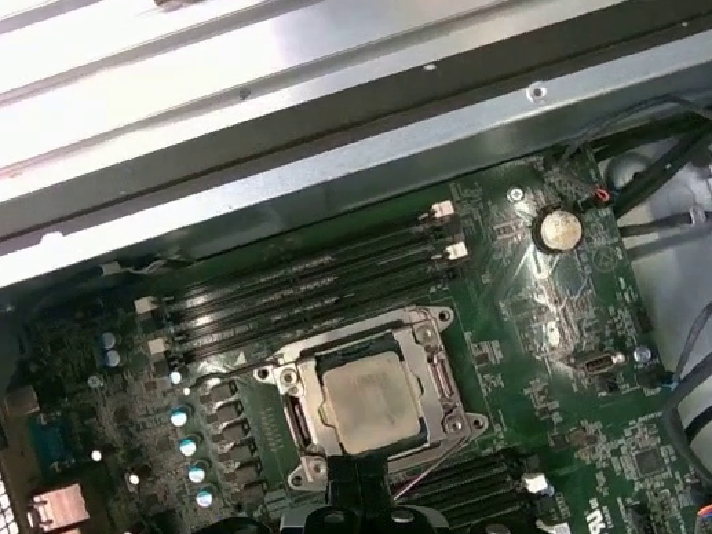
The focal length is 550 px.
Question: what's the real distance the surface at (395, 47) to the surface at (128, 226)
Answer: Best guess: 22.4 centimeters.

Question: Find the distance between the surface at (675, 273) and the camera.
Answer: Roughly 29.2 centimeters.

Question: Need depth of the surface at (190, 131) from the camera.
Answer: Depth: 29.7 centimeters.

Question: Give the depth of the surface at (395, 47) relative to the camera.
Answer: 30.1 centimeters from the camera.

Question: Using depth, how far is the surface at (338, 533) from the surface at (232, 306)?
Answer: It's about 17.5 centimeters.

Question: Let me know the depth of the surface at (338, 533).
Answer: About 10.5 centimeters from the camera.

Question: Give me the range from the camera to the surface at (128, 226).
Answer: It's 12.1 centimeters away.

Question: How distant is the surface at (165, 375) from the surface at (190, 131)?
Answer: Roughly 13.4 centimeters in a straight line.

